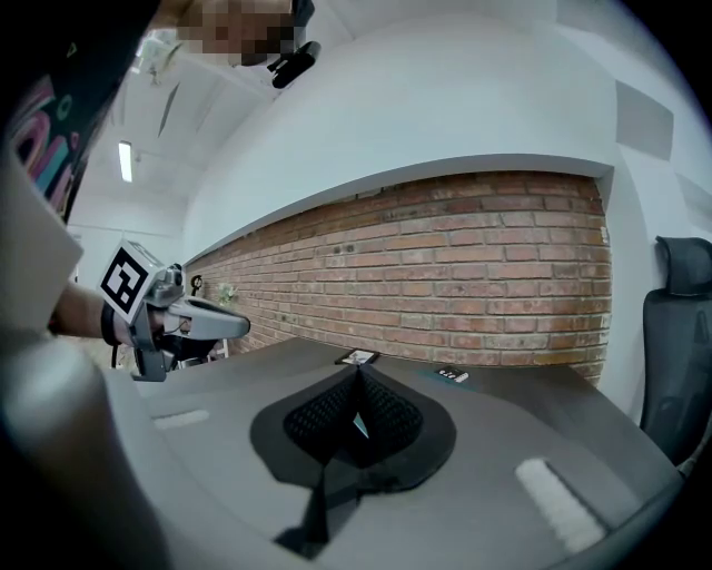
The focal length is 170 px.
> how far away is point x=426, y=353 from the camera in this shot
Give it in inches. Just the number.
21.8
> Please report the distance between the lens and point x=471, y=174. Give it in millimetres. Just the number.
476
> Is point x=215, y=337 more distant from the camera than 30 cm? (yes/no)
No.
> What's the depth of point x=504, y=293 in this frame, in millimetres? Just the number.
439
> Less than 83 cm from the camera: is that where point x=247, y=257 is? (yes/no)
No.
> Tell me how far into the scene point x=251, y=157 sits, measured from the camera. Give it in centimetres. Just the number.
100.2
